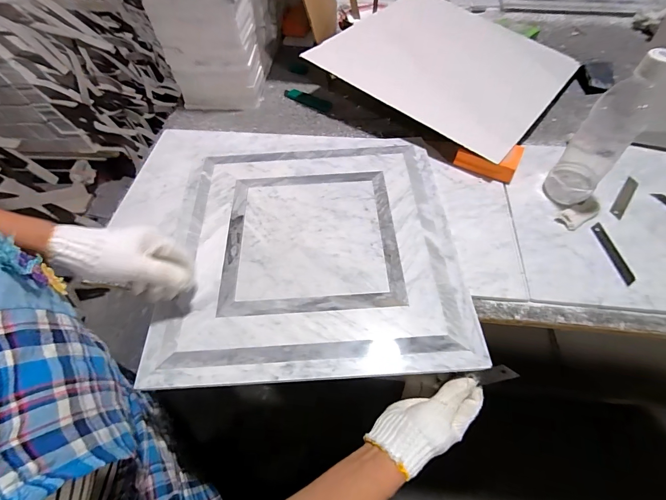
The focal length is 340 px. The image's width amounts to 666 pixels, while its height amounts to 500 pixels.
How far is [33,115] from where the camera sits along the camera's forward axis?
149.2 centimetres

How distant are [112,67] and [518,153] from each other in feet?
6.188

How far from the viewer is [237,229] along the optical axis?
50.4cm

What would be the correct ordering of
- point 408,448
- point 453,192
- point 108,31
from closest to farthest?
point 408,448 < point 453,192 < point 108,31

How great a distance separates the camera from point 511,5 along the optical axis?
95.4cm

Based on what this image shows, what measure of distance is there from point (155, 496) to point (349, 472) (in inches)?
8.99

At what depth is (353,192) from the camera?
1.768ft

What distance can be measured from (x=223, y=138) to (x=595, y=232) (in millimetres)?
640

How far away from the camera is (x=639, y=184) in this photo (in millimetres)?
558

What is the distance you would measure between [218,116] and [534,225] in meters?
0.612

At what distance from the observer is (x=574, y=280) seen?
1.502ft

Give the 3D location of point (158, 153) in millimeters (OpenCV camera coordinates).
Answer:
(-319, -175, 623)

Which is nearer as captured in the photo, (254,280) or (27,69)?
(254,280)

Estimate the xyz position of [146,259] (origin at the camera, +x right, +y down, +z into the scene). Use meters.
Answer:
(-0.204, 0.010, 0.373)

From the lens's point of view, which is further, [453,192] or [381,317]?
[453,192]

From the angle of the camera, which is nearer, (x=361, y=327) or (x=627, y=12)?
(x=361, y=327)

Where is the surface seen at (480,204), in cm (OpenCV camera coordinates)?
(23.1, -7.2, 53.5)

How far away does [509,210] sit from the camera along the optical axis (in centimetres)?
52.8

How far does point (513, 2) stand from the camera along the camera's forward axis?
0.954 m

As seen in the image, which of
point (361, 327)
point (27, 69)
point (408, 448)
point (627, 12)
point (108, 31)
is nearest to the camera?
point (408, 448)

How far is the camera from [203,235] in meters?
0.496

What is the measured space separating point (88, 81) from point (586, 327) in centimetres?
186.9

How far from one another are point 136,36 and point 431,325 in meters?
2.061
